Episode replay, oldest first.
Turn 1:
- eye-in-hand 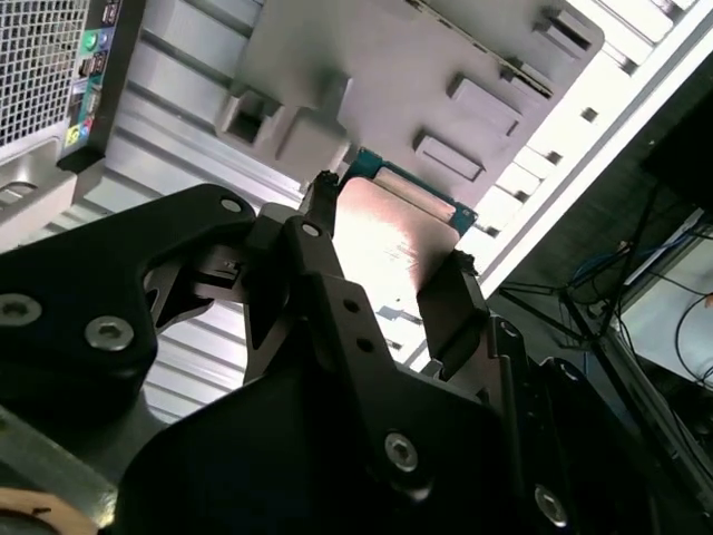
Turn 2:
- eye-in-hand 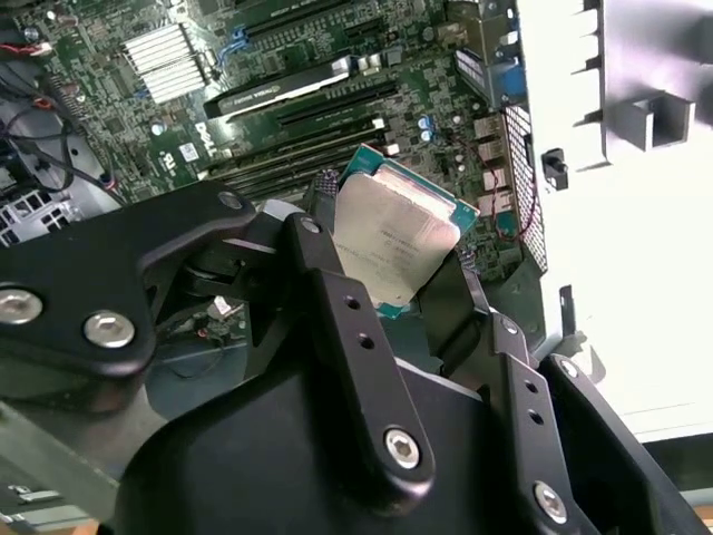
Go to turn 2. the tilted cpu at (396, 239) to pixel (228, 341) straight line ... 342mm
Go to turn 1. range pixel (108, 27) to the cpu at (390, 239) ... 274mm
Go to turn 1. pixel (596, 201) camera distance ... 1264mm
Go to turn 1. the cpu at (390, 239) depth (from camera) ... 144mm
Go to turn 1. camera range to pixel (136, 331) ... 65mm
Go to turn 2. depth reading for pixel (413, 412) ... 69mm
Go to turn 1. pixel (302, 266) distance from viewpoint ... 93mm
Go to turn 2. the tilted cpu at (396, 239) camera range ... 145mm
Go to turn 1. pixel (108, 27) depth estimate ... 292mm
